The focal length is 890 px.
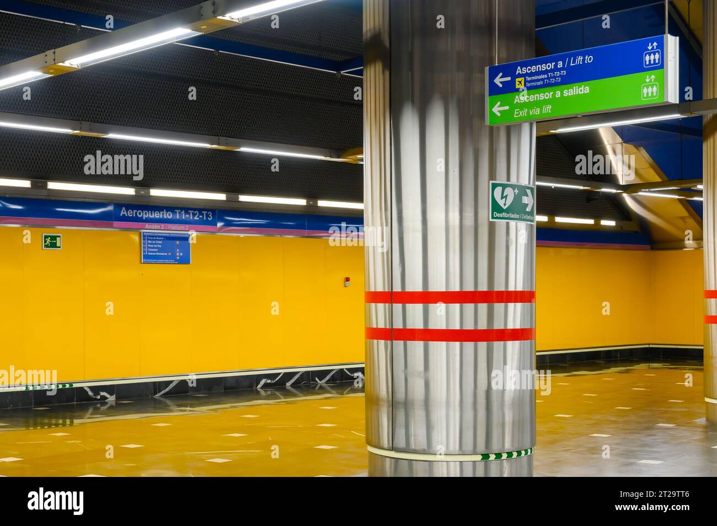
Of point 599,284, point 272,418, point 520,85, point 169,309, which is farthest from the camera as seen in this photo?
point 599,284

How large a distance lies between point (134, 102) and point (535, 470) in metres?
7.91

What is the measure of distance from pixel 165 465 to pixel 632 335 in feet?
55.4

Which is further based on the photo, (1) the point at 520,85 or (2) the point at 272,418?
(2) the point at 272,418

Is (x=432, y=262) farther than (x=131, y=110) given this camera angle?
No

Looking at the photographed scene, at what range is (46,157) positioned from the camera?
12.5 meters

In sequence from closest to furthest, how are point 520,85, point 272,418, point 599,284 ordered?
point 520,85 → point 272,418 → point 599,284

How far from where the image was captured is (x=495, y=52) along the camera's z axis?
20.9 feet

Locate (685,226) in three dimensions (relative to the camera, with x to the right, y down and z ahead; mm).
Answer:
(8092, -893, 21922)

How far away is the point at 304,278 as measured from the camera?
1606cm

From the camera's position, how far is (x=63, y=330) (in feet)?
42.8

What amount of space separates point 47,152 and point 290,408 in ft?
16.3

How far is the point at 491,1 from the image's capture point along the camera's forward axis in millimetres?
6320

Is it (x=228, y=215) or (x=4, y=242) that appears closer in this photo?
(x=4, y=242)

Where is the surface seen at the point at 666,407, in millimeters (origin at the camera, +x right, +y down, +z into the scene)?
(4461, 2089, 12844)

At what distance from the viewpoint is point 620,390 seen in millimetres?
15258

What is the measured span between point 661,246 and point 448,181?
1810 cm

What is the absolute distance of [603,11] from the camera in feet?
41.1

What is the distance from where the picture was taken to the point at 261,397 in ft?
46.3

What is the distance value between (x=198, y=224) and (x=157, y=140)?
3.51 metres

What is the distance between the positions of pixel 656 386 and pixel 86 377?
9.76 m

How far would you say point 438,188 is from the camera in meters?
6.25

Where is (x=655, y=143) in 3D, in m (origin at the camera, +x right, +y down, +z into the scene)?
(6.58, -2.64, 19.64)
